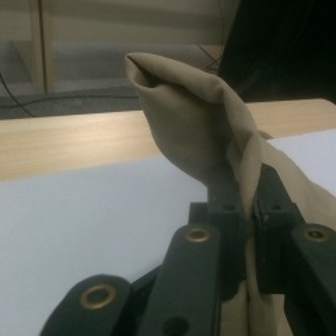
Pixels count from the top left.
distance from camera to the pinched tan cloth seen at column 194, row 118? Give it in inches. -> 4.1 in.
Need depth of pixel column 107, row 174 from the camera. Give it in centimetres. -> 27.9 cm.
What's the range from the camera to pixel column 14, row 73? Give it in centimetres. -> 147.0 cm.
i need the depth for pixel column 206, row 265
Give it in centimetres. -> 6.1 cm.
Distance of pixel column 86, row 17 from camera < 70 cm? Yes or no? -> No.
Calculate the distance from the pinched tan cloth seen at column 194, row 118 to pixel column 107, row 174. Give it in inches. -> 7.3 in.
